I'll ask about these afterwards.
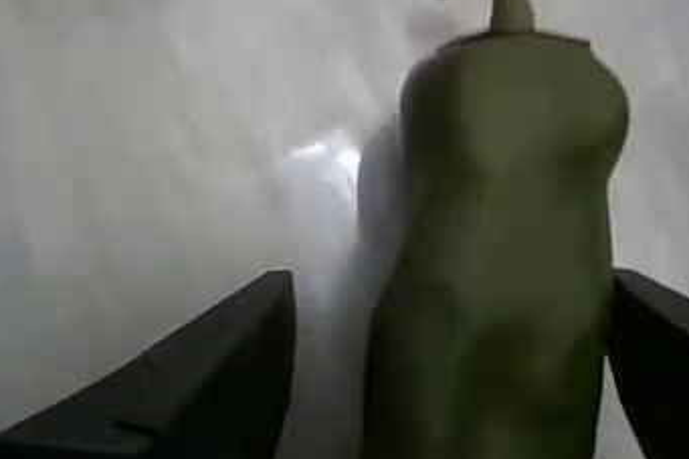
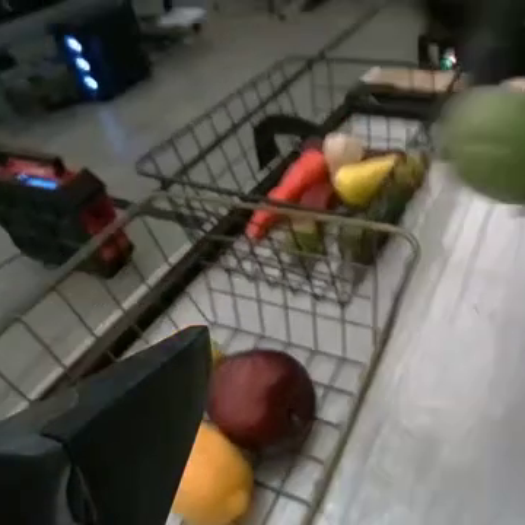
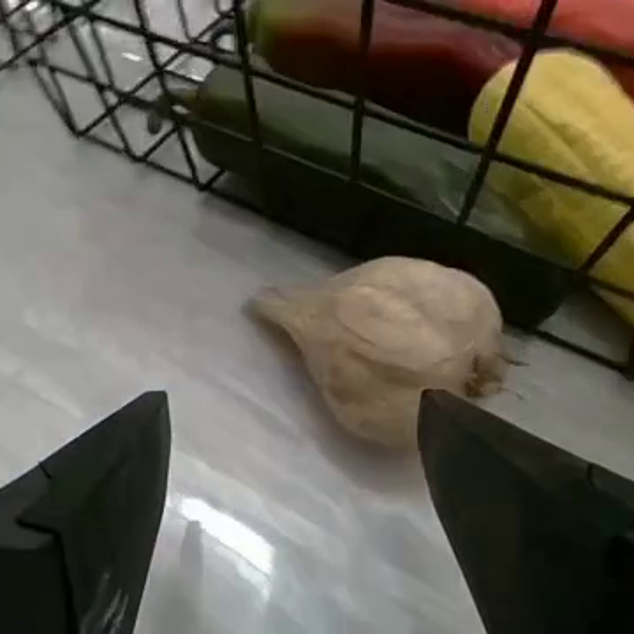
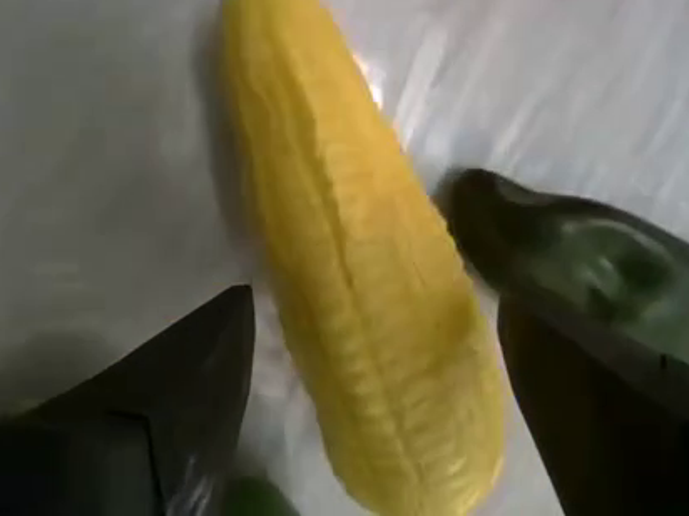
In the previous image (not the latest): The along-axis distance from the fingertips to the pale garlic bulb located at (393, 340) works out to 3.3cm.
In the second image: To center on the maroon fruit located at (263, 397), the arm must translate left.
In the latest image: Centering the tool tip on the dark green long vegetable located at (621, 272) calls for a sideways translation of 5.8cm to the right.
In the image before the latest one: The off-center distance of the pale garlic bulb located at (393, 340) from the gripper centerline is 2.7cm to the right.
